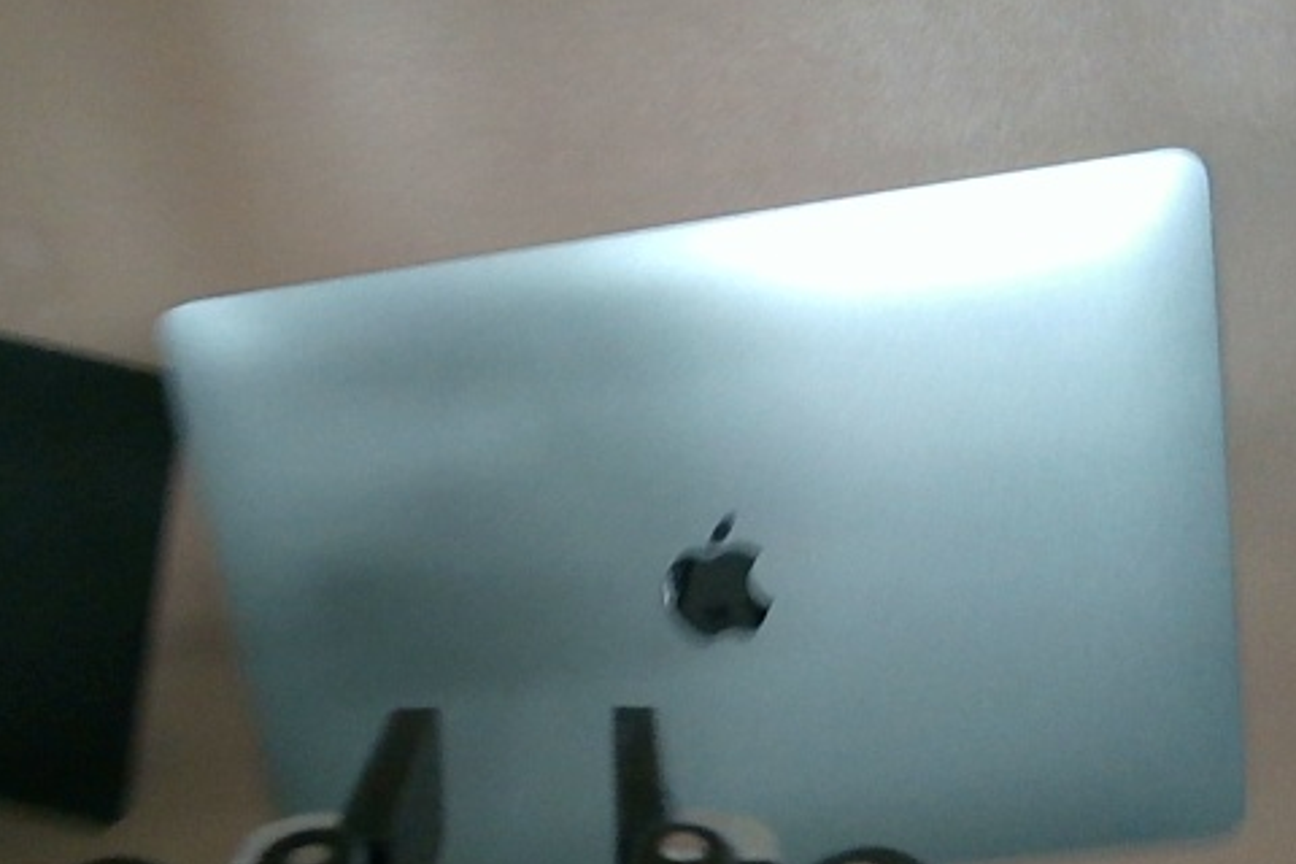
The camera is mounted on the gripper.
Determine whether the silver-grey laptop is narrower than 0.31 metres.
yes
Measure the silver-grey laptop for me, longest side. Roughly is fine.
0.30 metres
Give the depth of the silver-grey laptop relative to the camera. Roughly is fine.
0.31 metres
